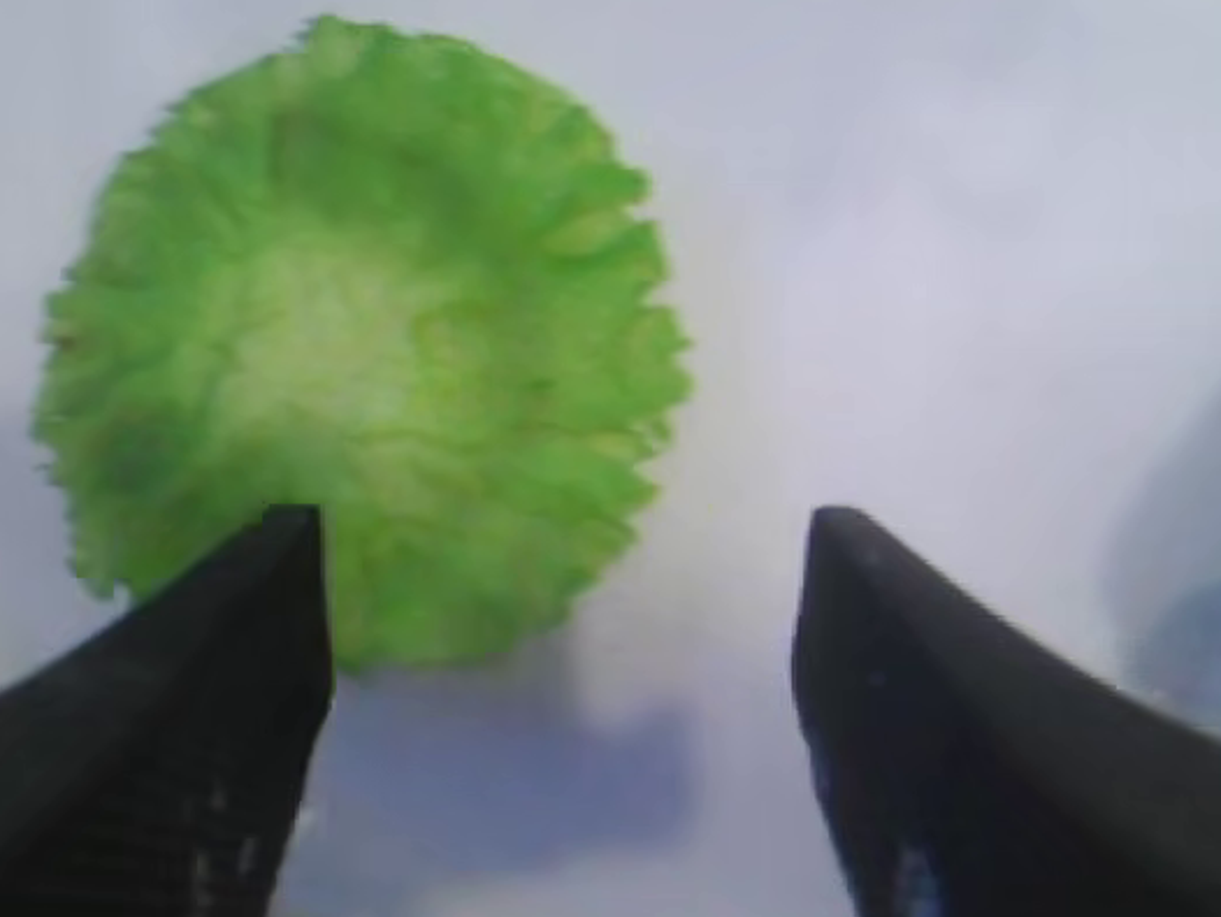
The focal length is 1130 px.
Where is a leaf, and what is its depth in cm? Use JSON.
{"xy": [367, 432], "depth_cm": 20.0}
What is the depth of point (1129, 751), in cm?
7.1
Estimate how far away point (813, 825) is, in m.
0.212
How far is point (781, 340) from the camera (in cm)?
21.2
